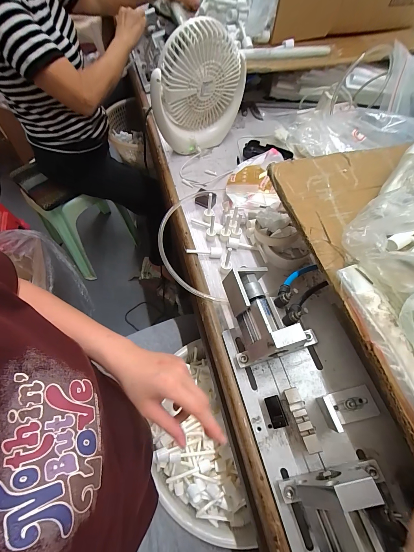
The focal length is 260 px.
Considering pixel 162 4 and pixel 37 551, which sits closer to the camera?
pixel 37 551

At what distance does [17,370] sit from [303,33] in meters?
0.933

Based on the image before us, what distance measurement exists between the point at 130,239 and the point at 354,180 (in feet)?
3.964

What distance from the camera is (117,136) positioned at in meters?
1.015

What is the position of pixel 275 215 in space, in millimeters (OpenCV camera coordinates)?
(120, -103, 478)

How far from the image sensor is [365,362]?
1.096 ft

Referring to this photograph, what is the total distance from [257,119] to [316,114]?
167 millimetres

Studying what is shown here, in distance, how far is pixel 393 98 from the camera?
2.137 feet

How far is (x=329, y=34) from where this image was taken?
728mm

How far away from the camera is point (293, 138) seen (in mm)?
636

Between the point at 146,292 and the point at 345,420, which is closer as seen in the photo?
the point at 345,420

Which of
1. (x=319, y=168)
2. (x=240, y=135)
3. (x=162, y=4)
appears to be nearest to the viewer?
(x=319, y=168)

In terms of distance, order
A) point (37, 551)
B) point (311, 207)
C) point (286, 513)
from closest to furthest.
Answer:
point (37, 551), point (286, 513), point (311, 207)

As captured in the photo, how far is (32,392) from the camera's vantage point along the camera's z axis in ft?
0.632

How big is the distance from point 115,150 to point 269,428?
1013 mm

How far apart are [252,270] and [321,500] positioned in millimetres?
269

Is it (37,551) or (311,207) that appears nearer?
(37,551)

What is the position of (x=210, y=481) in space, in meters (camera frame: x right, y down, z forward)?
(0.005, 0.368, 0.426)

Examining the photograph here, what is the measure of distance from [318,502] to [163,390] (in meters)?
0.189

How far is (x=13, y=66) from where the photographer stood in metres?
0.584

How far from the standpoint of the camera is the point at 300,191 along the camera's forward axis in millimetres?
390

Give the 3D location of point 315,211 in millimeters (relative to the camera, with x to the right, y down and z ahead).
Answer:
(146, -84, 366)

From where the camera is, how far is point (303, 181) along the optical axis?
0.403 meters
